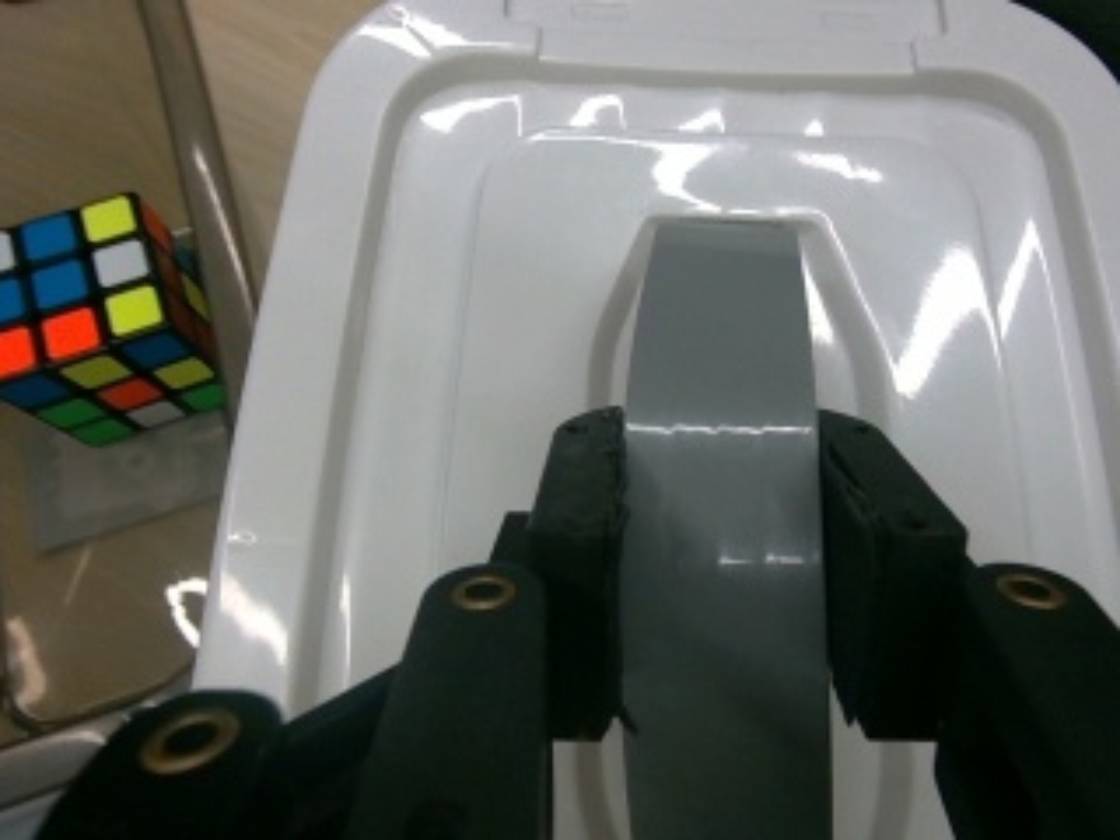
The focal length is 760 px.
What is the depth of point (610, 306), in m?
0.18
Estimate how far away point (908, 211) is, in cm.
19.0
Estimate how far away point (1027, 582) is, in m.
0.07
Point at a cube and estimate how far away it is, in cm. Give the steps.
Location: (85, 299)
Endpoints: (54, 213), (122, 438)
Apparent size = sqrt((122 - 54)^2 + (438 - 213)^2) = 235 px
Real size ≈ 7.8 cm
Depth = focal length * real size / apparent size = 760 * 7.8 / 235 = 25.2 cm
